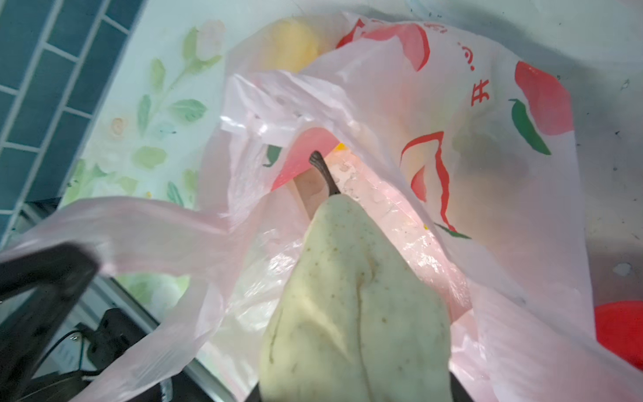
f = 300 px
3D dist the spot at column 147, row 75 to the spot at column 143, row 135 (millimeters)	70
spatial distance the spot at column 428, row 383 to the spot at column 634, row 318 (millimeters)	200
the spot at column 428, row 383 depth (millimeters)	66
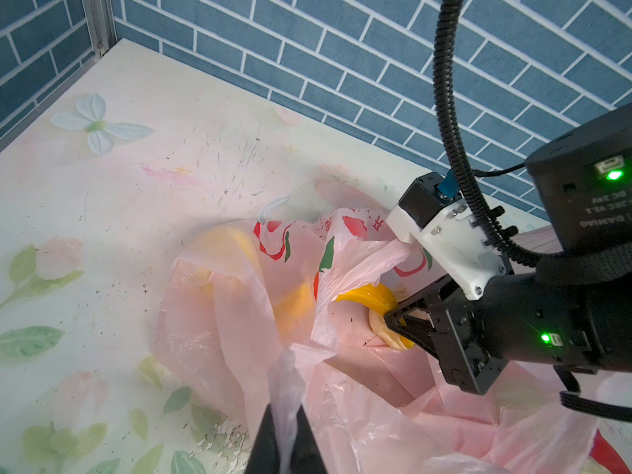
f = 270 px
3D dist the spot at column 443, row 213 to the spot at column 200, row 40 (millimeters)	538
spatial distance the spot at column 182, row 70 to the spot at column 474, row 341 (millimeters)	578
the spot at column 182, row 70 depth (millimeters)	483
